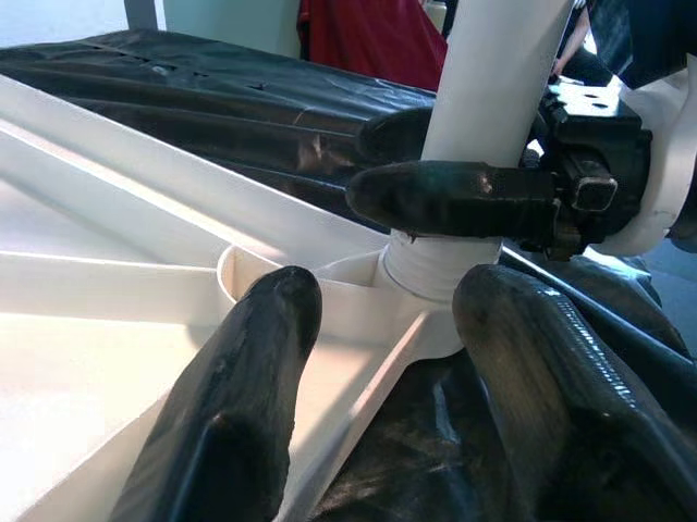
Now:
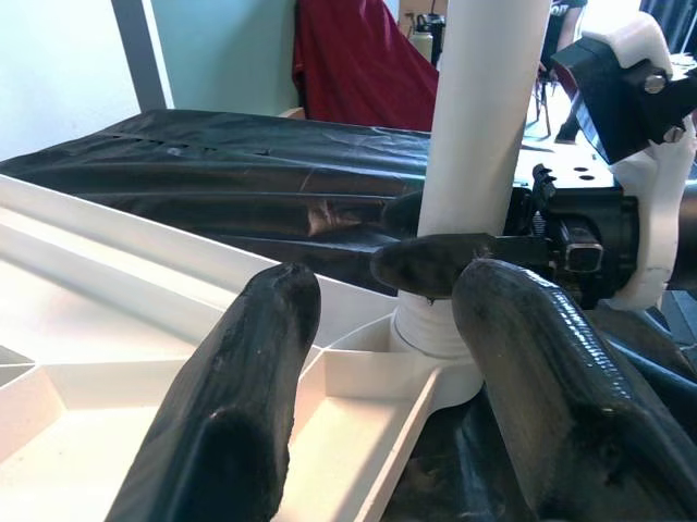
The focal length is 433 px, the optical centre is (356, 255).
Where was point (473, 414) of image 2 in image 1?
[454, 370]
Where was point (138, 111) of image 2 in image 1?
[126, 27]
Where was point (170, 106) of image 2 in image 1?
[162, 27]
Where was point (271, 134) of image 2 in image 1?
[268, 70]
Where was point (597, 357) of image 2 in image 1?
on the gripper
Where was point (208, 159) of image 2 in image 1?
[197, 83]
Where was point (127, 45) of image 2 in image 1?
out of view
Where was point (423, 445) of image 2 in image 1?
[397, 391]
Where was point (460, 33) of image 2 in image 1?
out of view
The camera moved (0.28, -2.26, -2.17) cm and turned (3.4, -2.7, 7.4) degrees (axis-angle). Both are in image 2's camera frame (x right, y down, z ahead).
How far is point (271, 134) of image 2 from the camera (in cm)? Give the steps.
In image 1: (268, 70)
Lens distortion: small
Corrected for the turn = (268, 70) rotated by (-3.4, 2.7, -7.4) degrees = (270, 112)
Disparity in y = 112 - 134 = -22 px
Pixels from centre = 112 - 255 = -143 px
Depth = (focal length × move down - pixels from centre × move ahead) / disparity = (433 × (-2.26) - (-143) × (-2.17)) / (-22) = (-978.58 - 310.31) / (-22) = -1288.89 / (-22) = 58.6 cm
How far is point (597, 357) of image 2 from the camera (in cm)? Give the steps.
In image 1: it moves with the camera, so can't triangulate
Depth ≈ 6.1 cm
